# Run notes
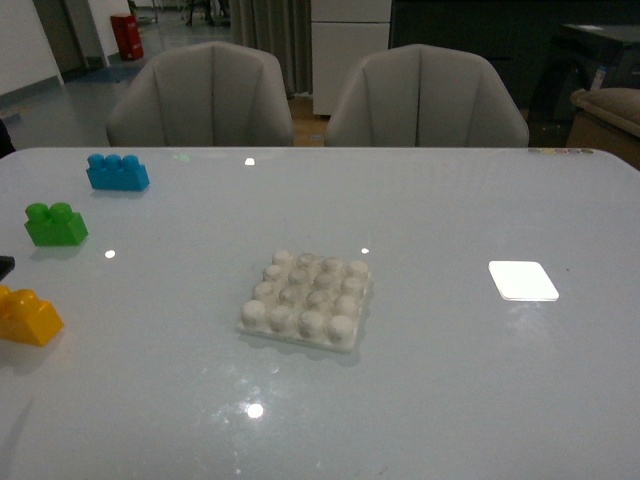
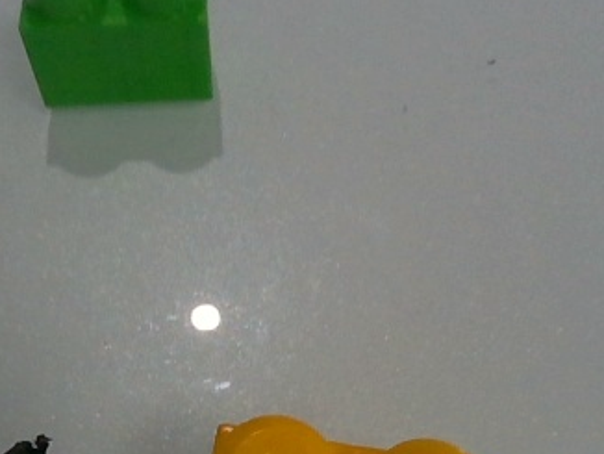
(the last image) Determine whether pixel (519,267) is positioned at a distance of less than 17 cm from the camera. no
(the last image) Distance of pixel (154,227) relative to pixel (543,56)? about 17.4 cm
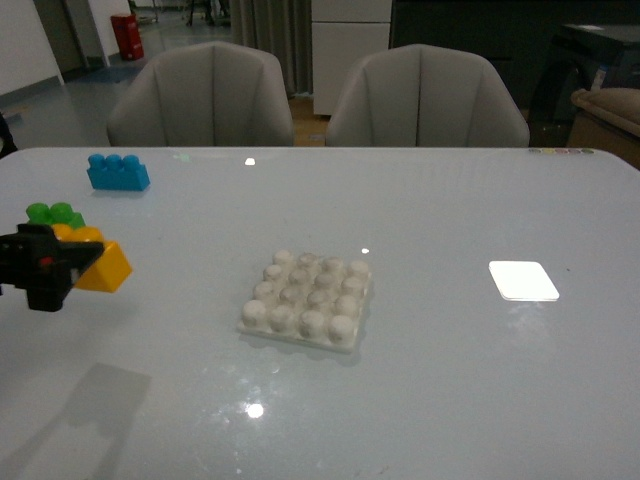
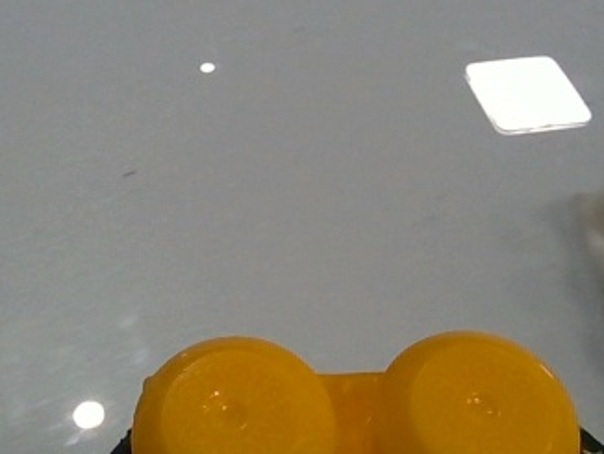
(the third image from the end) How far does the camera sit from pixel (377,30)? about 31.4 cm
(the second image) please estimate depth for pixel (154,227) about 25.1 cm
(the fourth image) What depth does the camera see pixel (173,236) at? about 29.3 cm
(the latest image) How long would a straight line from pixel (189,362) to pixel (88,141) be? about 25.3 cm
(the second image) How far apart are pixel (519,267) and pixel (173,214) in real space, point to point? about 11.8 cm
